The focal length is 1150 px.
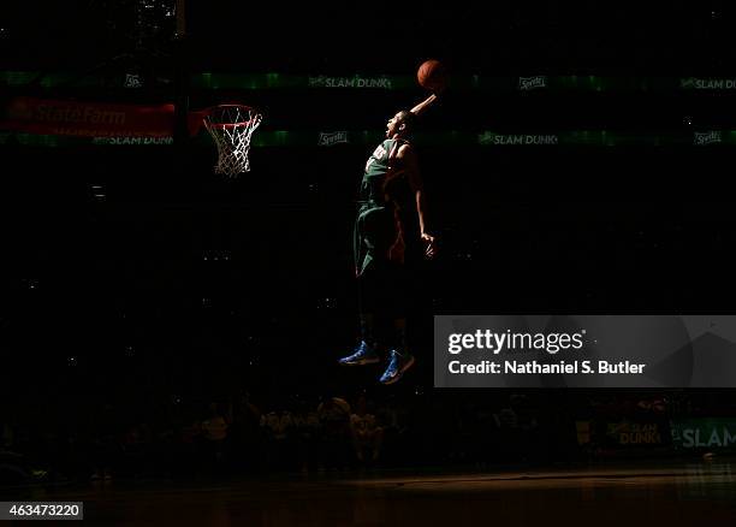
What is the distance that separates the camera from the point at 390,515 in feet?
31.2

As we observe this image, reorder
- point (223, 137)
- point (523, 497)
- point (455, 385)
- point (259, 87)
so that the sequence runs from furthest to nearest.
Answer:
point (259, 87) > point (455, 385) > point (223, 137) > point (523, 497)

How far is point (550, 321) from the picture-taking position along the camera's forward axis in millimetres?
20125

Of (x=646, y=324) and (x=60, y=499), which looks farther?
(x=646, y=324)

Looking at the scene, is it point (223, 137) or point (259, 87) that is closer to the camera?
point (223, 137)

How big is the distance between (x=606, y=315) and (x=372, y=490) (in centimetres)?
885

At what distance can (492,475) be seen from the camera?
599 inches

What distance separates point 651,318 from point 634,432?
2.06 m

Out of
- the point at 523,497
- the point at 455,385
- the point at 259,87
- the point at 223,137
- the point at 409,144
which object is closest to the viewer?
the point at 409,144

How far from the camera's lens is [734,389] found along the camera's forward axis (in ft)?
67.7

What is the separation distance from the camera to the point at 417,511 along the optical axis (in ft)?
32.3

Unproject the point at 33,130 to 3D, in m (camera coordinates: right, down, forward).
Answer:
(-4.60, -1.82, 15.77)

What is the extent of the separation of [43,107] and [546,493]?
28.5 feet

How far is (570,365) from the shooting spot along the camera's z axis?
65.7 feet

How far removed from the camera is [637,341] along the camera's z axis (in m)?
20.4

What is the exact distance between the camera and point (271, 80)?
2425 centimetres

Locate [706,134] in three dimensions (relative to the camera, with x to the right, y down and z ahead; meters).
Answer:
(7.47, -2.85, 25.36)

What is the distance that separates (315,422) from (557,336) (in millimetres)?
4842

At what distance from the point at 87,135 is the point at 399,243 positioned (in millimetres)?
8658

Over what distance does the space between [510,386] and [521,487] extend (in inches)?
285

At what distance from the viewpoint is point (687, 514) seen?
9.30m

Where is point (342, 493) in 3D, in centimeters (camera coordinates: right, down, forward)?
(-27, 242, 1208)
